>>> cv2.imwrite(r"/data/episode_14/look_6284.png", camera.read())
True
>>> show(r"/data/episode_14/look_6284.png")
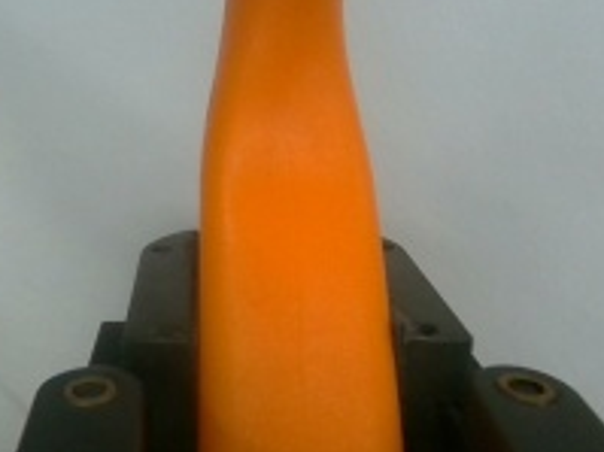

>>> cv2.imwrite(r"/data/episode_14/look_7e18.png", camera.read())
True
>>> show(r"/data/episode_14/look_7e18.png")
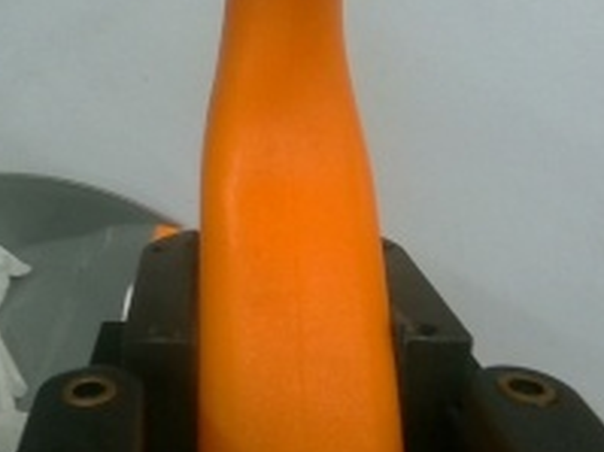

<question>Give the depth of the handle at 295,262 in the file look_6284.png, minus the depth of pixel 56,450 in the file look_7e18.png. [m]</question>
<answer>0.023</answer>
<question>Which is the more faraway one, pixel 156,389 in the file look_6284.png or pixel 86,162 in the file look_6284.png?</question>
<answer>pixel 86,162 in the file look_6284.png</answer>
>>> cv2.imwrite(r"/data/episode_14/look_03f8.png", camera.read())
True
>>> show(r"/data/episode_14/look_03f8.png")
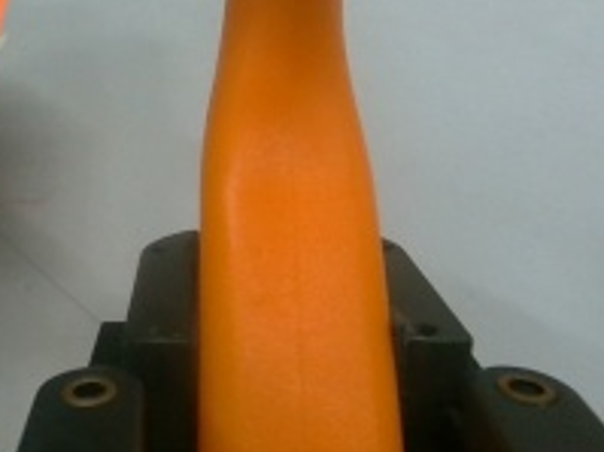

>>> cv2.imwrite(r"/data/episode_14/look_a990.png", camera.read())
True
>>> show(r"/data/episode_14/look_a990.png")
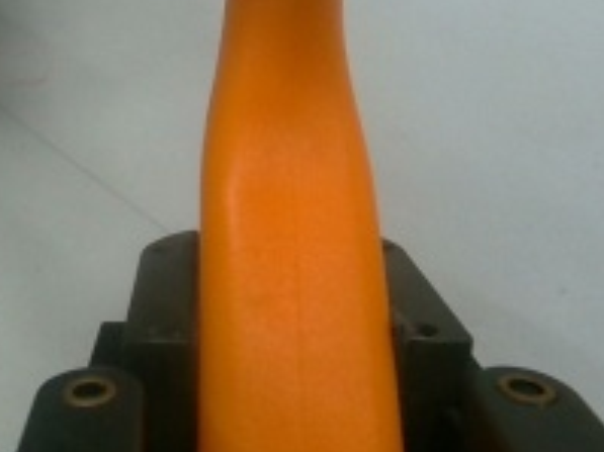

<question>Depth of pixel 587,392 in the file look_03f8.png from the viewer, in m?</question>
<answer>0.202</answer>
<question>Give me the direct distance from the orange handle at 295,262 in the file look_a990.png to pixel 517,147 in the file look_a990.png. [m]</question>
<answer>0.188</answer>
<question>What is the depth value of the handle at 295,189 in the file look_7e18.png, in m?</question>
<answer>0.087</answer>
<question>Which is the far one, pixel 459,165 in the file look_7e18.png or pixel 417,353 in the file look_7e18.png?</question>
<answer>pixel 459,165 in the file look_7e18.png</answer>
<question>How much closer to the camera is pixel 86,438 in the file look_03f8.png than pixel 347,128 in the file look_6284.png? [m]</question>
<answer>0.032</answer>
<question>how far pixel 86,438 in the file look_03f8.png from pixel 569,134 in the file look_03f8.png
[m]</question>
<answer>0.243</answer>
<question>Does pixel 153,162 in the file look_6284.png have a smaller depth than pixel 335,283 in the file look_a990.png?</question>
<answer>no</answer>
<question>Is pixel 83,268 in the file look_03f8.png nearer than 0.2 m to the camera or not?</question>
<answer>no</answer>
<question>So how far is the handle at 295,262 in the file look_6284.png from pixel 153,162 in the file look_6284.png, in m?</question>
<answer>0.114</answer>
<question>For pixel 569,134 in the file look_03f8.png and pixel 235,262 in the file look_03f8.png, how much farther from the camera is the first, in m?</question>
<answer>0.184</answer>
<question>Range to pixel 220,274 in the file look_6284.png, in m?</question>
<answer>0.081</answer>
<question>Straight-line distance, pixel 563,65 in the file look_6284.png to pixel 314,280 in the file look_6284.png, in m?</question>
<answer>0.153</answer>
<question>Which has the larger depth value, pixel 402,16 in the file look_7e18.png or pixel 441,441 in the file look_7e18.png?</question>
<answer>pixel 402,16 in the file look_7e18.png</answer>
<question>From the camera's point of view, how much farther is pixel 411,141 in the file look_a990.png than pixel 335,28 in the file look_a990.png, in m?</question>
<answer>0.158</answer>
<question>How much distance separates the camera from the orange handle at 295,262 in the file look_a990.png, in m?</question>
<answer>0.082</answer>
